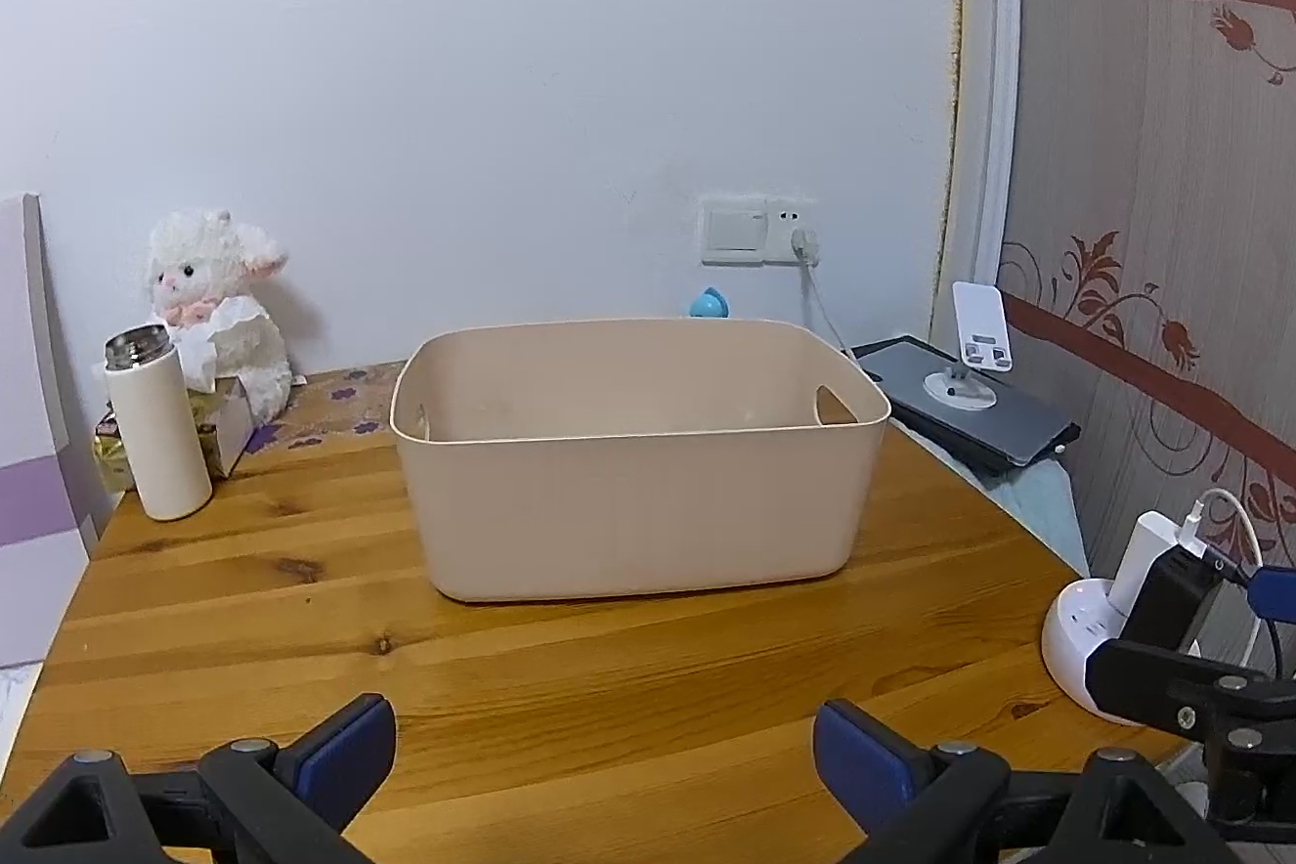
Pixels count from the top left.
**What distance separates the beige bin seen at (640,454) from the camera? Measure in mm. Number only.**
380

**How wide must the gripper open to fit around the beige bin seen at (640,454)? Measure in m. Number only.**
0.270

